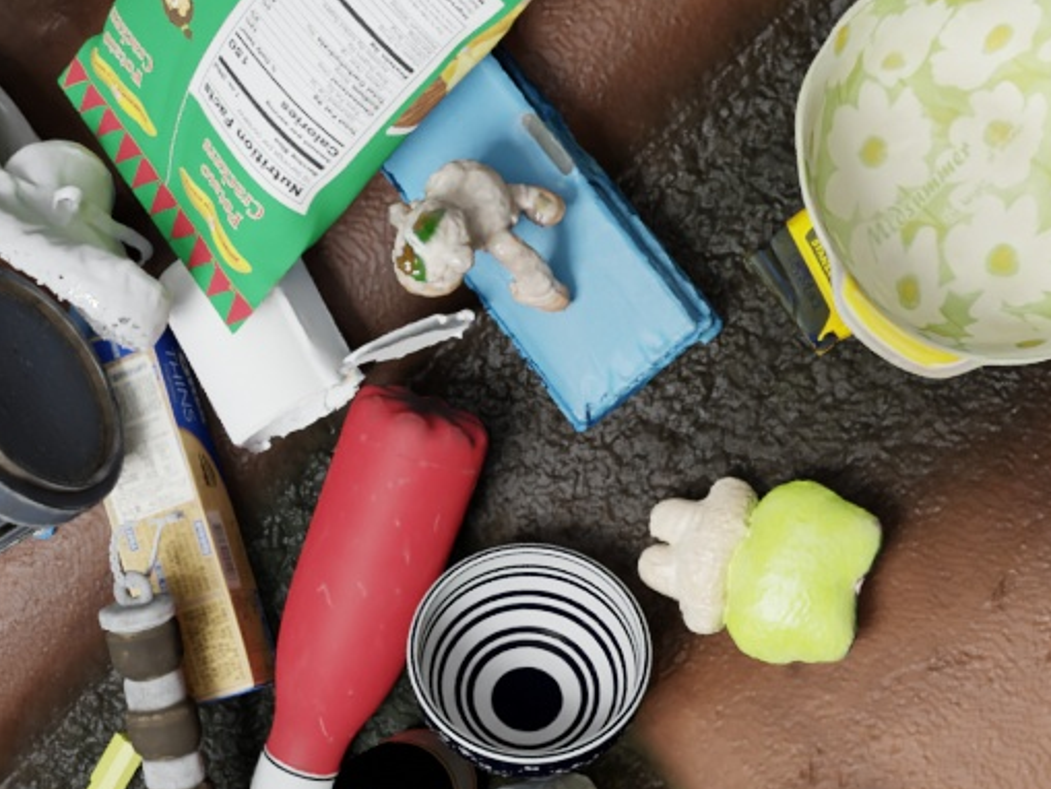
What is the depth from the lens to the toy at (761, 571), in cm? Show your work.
Edge pixels: (637, 560), (875, 560)
Actual span across the view ≈ 11.8 cm
Apparent span = 875 - 637 = 238 px
Focal length ≈ 1890 px
Distance = focal length * actual span / apparent span = 1890 * 11.8 / 238 = 93.7 cm
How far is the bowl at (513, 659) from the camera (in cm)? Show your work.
Edge pixels: (404, 656), (653, 656)
Actual span across the view ≈ 12.6 cm
Apparent span = 653 - 404 = 249 px
Distance = focal length * actual span / apparent span = 1890 * 12.6 / 249 = 95.6 cm
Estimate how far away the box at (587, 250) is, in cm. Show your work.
Edge pixels: (444, 100), (653, 379)
Actual span across the view ≈ 17.7 cm
Apparent span = sqrt((653 - 444)^2 + (379 - 100)^2) = 349 px
Distance = focal length * actual span / apparent span = 1890 * 17.7 / 349 = 95.9 cm
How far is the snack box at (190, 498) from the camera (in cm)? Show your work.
Edge pixels: (113, 343), (217, 701)
Actual span across the view ≈ 20.1 cm
Apparent span = sqrt((217 - 113)^2 + (701 - 343)^2) = 373 px
Distance = focal length * actual span / apparent span = 1890 * 20.1 / 373 = 101.8 cm
